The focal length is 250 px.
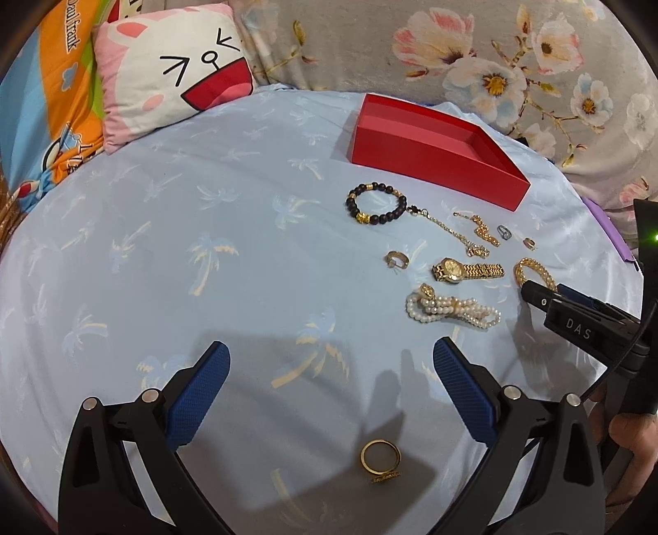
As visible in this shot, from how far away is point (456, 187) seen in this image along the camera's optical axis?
0.28 m

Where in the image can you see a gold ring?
(381, 457)

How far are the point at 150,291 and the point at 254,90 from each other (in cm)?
52.7

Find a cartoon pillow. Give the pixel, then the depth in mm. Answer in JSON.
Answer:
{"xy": [173, 78], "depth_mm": 299}

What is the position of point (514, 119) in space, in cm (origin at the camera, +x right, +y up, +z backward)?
(49.1, 39.1, -44.8)

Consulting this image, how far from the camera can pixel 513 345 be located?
0.479 ft

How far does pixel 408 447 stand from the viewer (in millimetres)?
102

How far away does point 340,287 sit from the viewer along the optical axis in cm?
16.5

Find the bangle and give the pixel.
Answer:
(532, 265)

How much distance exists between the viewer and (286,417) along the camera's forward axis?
10.9 cm

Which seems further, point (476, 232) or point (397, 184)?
point (397, 184)

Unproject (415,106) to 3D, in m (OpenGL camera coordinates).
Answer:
(0.168, 0.311, -0.399)

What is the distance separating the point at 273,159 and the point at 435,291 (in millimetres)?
226

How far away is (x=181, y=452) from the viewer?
0.09 m

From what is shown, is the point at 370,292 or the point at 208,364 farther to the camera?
the point at 370,292

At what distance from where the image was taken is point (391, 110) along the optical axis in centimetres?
41.6

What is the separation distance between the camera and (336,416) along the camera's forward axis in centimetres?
11.2

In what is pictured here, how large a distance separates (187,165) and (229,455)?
29.5 centimetres

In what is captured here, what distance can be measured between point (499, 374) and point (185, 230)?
0.26 metres

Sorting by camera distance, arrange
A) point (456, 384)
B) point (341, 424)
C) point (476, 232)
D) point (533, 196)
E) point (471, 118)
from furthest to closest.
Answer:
point (471, 118)
point (533, 196)
point (476, 232)
point (341, 424)
point (456, 384)
